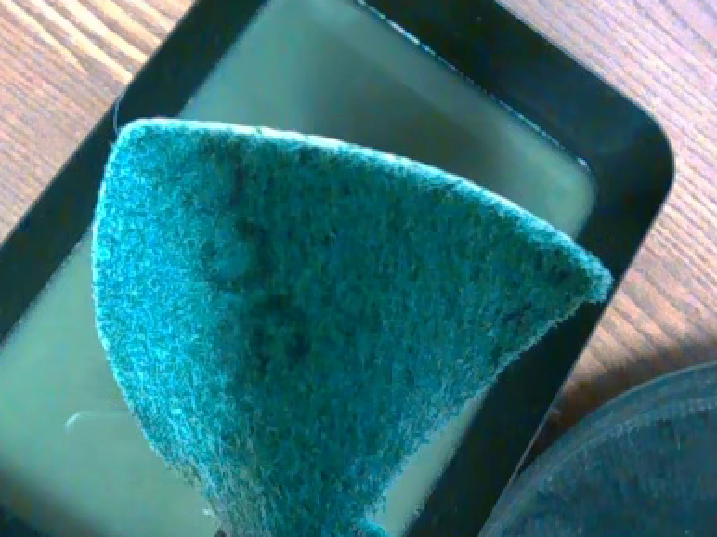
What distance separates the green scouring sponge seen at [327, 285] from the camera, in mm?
Around 68 mm
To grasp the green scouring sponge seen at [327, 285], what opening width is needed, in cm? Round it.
Around 5 cm
